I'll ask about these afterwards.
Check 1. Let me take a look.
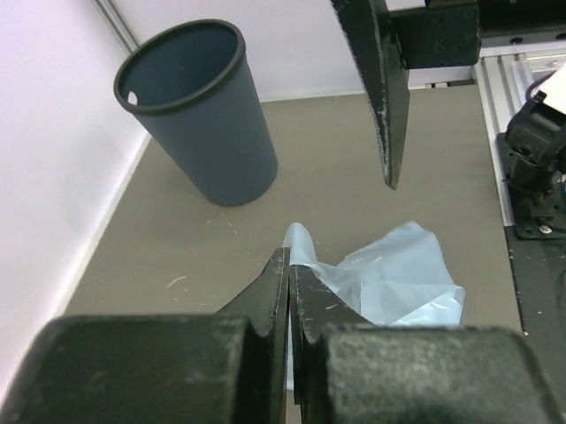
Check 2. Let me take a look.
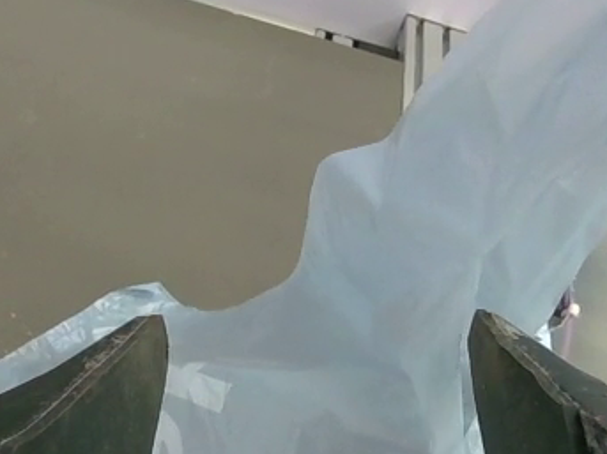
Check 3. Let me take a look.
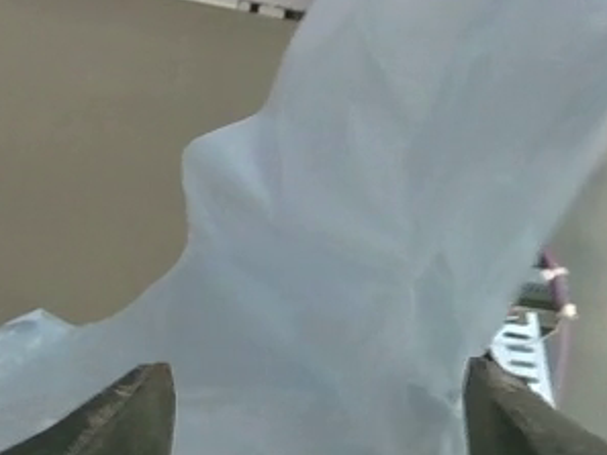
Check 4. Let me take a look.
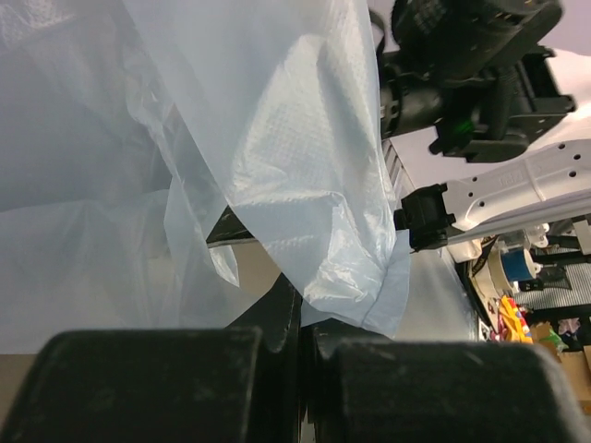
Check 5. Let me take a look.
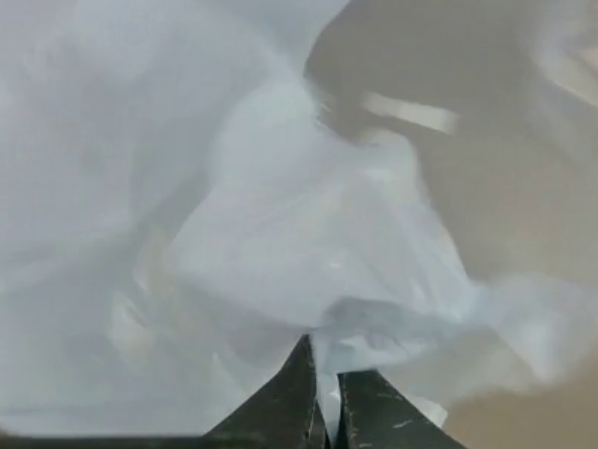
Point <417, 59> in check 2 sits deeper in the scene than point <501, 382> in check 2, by 58.2 centimeters.
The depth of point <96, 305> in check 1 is 59.0 centimeters.
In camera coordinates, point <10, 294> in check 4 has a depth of 21.4 centimeters.
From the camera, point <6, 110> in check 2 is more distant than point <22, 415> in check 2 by 44.2 centimeters.
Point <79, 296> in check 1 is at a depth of 61.0 centimeters.
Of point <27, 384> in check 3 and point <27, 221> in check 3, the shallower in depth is point <27, 384> in check 3.
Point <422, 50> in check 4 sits 20.6 centimeters from the camera.
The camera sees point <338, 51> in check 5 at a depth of 41.1 centimeters.
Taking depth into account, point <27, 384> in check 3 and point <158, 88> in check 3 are 25.0 centimeters apart.
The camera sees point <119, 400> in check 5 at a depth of 34.4 centimeters.
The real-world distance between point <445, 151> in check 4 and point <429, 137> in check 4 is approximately 58.3 centimeters.
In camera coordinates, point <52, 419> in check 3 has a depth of 41.4 centimeters.
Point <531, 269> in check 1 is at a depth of 45.2 centimeters.
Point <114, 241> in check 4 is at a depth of 26.6 centimeters.
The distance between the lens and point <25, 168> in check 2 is 50.6 centimeters.
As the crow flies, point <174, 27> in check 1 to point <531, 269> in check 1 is 62.1 centimeters.
